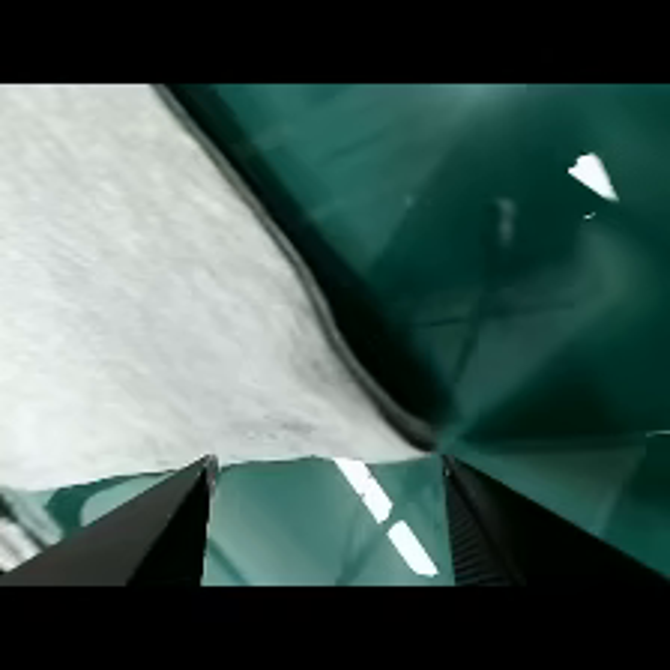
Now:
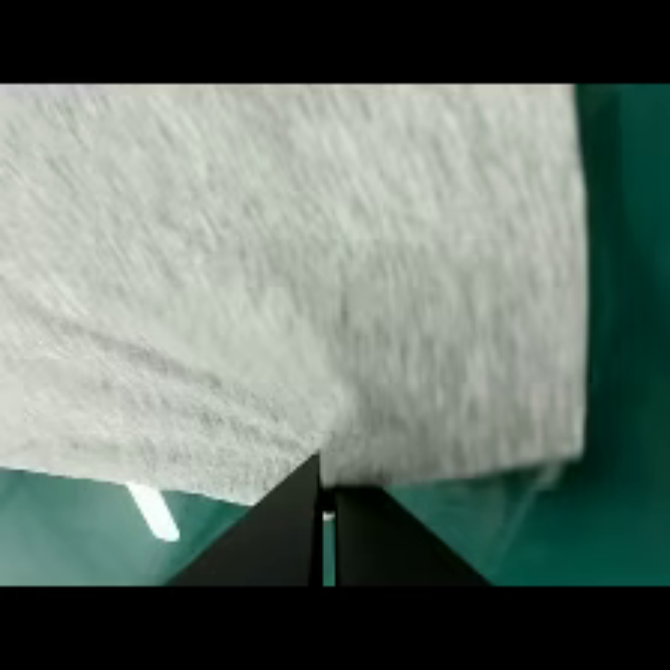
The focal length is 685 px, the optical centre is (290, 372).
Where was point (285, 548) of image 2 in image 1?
on the gripper
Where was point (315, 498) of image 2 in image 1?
on the gripper
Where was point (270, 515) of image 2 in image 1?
on the gripper
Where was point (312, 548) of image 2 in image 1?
on the gripper
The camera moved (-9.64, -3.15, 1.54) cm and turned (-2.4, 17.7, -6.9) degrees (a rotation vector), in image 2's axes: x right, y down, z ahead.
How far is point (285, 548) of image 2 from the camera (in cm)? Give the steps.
Same point in image 1: it moves with the camera, so can't triangulate
Estimated depth ≈ 11.5 cm
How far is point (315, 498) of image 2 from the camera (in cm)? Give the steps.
Same point in image 1: it moves with the camera, so can't triangulate
Estimated depth ≈ 13.9 cm
